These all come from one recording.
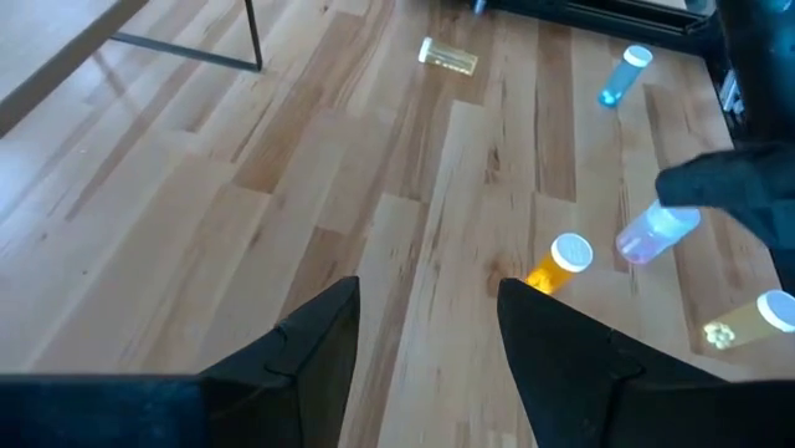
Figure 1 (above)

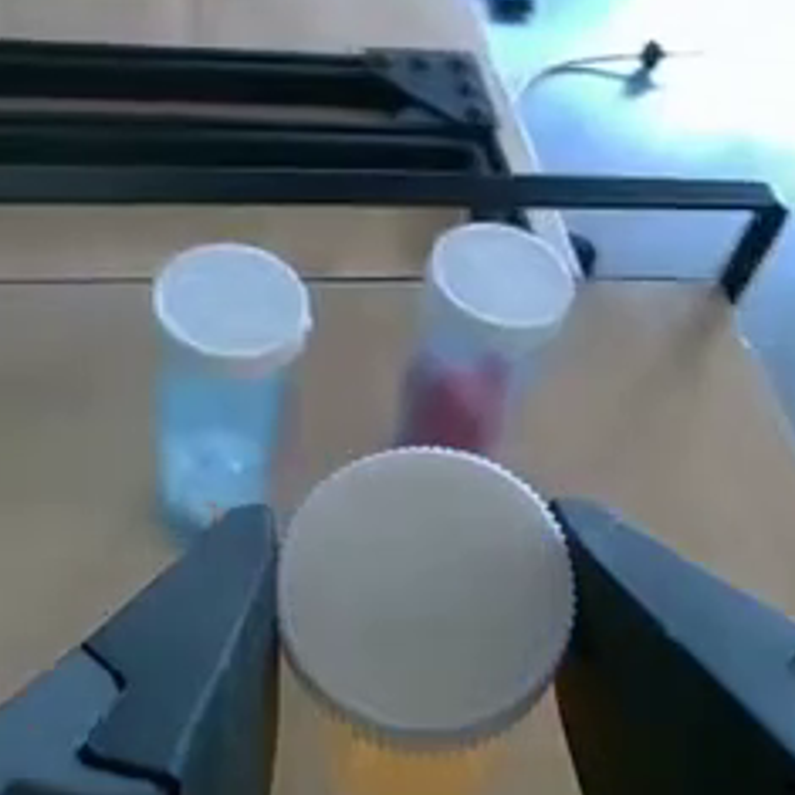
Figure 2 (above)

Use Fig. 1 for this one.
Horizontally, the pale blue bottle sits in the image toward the right.
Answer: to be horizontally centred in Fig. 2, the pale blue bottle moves right.
